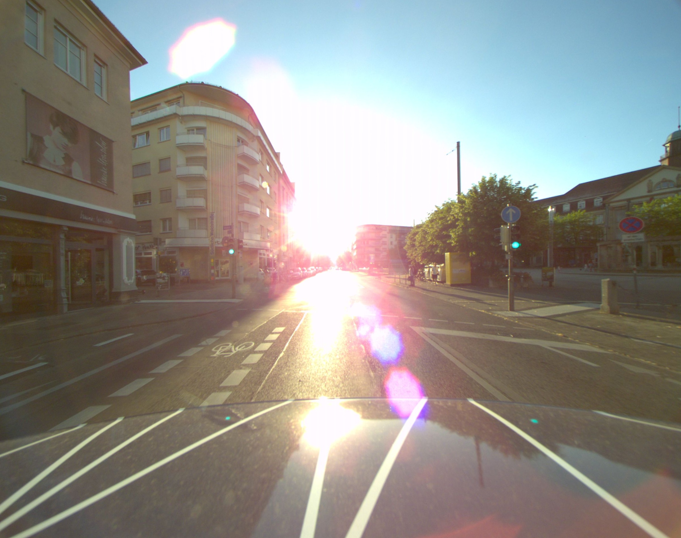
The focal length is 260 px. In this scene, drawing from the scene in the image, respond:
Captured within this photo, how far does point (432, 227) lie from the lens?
2310 centimetres

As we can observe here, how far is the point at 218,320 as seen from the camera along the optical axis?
8.64 meters

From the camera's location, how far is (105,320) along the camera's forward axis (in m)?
8.49

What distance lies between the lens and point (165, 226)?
88.9ft

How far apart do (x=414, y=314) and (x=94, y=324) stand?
10.3m

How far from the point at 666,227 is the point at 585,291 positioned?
42.5 meters

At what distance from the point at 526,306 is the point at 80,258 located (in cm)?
2135

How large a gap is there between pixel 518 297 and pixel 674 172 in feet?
284

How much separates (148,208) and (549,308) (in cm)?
3399

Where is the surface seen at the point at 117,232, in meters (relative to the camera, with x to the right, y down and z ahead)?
(-9.29, -1.51, 10.63)

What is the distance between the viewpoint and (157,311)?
1009cm

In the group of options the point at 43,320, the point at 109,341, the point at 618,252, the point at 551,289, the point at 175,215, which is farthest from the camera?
the point at 618,252

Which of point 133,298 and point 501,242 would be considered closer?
point 501,242

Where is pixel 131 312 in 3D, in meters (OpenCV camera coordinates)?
(-8.16, 1.67, 9.98)

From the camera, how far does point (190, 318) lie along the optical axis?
889 cm

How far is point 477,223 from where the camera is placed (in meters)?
17.2

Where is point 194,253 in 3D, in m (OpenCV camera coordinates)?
(-15.54, -1.67, 27.28)

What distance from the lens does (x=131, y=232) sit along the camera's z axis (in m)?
11.3

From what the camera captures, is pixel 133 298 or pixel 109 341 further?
pixel 133 298

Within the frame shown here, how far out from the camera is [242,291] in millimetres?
17940

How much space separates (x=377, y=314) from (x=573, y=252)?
69145 mm

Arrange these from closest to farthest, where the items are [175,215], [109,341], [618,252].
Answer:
[109,341] < [175,215] < [618,252]

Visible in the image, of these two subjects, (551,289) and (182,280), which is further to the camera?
(182,280)
